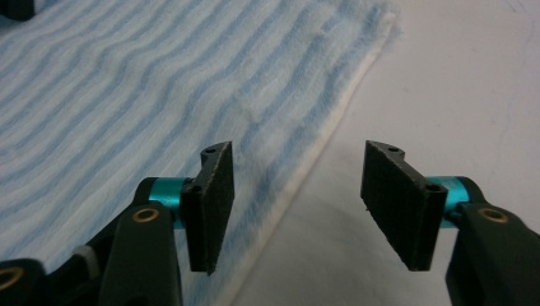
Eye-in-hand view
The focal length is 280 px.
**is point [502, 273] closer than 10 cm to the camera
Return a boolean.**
true

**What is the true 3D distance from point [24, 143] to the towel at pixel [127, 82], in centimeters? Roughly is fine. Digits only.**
6

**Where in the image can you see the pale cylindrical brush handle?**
no pale cylindrical brush handle in view

